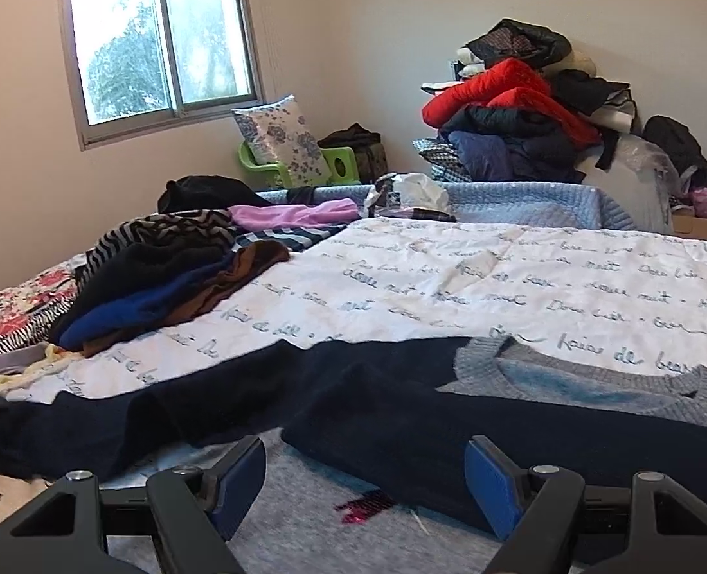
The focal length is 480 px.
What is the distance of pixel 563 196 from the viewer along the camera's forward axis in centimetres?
93.5

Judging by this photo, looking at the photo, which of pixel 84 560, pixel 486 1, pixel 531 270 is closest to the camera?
pixel 84 560

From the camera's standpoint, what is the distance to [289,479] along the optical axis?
26.9 centimetres

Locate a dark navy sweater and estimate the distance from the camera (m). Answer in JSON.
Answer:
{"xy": [533, 436], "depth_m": 0.258}

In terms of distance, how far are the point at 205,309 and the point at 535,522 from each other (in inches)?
21.07

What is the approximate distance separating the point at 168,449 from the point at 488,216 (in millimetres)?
834

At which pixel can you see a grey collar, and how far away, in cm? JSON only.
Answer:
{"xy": [590, 379], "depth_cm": 28.6}

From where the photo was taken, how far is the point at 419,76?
8.437 feet

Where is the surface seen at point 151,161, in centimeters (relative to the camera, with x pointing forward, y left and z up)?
(213.1, 97.2, 62.1)

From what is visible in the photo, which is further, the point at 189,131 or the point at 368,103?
the point at 368,103

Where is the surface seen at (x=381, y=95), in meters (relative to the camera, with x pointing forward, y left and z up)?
(2.763, -0.163, 1.169)

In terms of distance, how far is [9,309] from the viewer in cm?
92.8

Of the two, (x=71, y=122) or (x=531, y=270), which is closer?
(x=531, y=270)

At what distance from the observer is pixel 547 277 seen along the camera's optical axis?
1.632ft

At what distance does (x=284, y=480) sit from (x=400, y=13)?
2809 mm

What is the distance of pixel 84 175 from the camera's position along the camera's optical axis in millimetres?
1883

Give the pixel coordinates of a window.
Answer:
(160, 45)

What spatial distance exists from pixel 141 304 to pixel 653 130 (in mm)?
2222

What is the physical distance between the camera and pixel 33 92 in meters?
1.621

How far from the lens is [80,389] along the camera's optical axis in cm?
41.9
